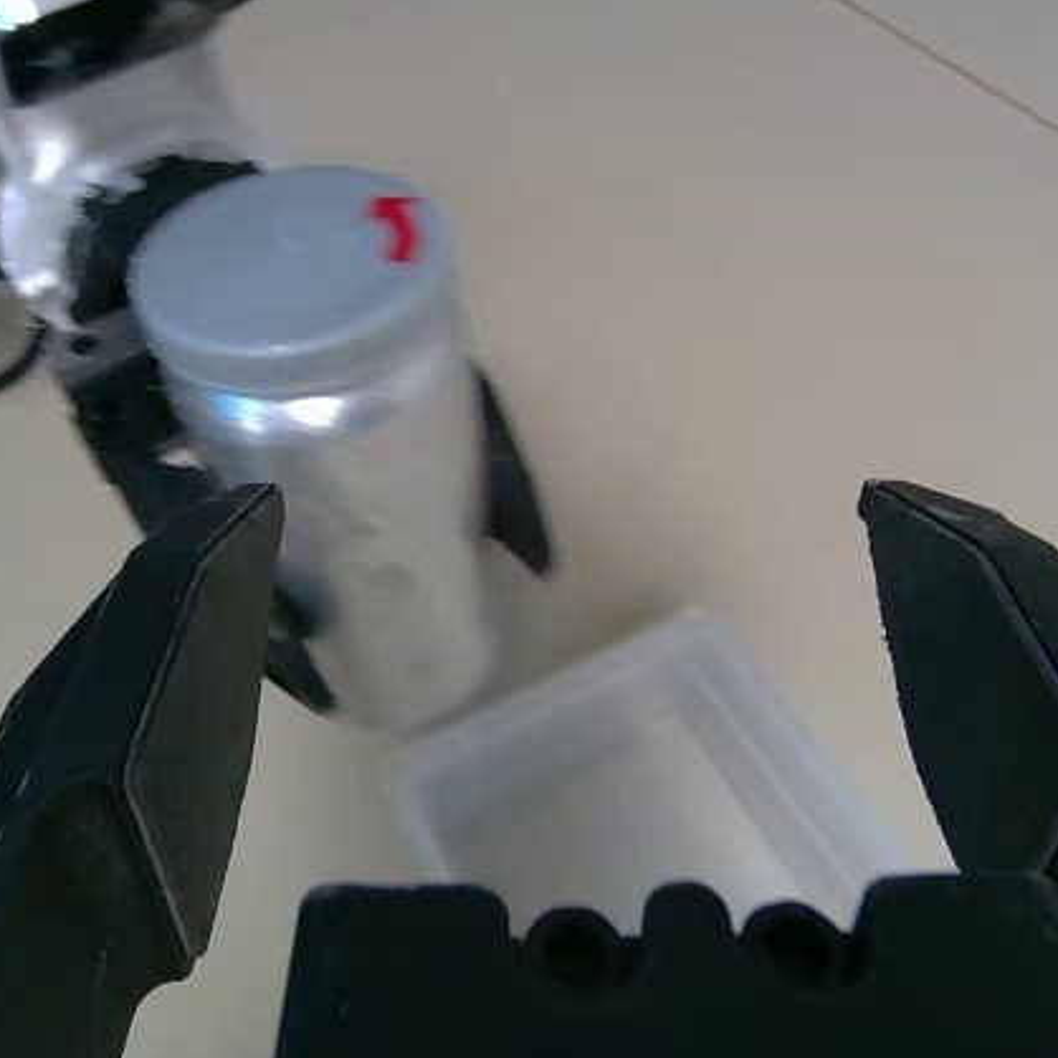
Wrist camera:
need width of the round grey ribbed cap

Around 0.044 m

